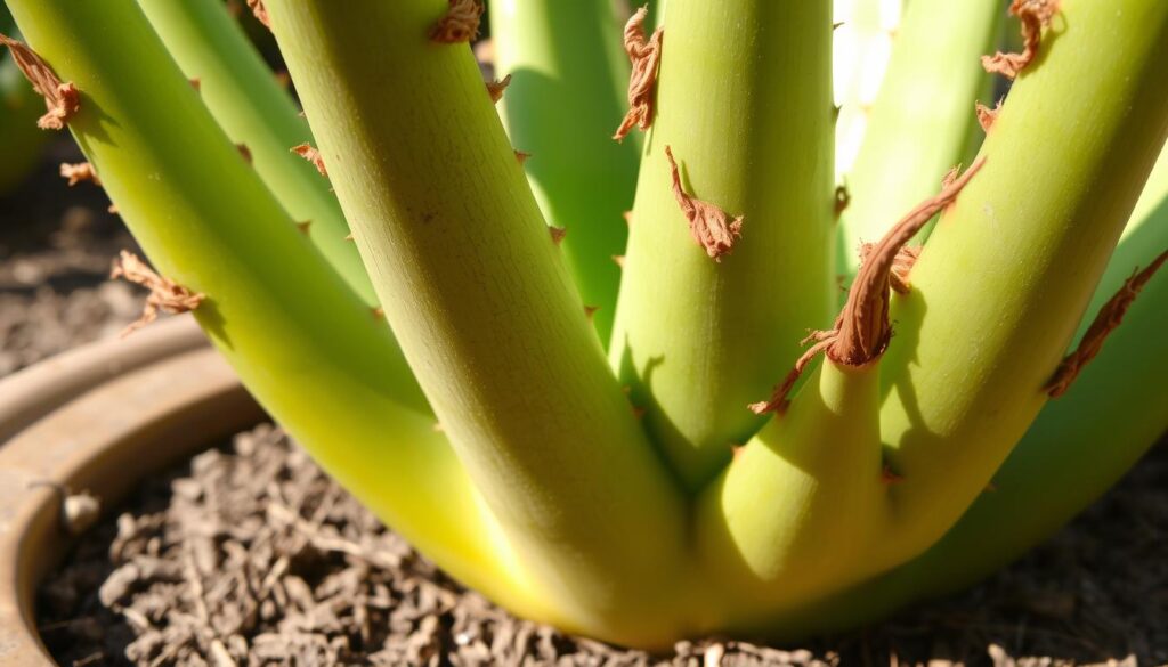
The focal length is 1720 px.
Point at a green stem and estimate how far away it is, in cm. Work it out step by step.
Location: (1041, 456)
Endpoints: (796, 637), (1165, 151)
Apparent size = √((1165 - 796)² + (637 - 151)²) = 610 px
True size ≈ 15.3 cm
Depth = focal length · true size / apparent size = 1720 · 15.3 / 610 = 43.1 cm
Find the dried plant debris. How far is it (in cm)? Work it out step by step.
Location: (868, 298)
Endpoints: (781, 413), (982, 157)
Apparent size = √((982 - 781)² + (413 - 157)²) = 325 px
True size ≈ 6.4 cm
Depth = focal length · true size / apparent size = 1720 · 6.4 / 325 = 33.9 cm
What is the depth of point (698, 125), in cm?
35.9
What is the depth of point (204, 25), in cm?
44.6
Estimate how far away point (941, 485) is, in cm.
38.8
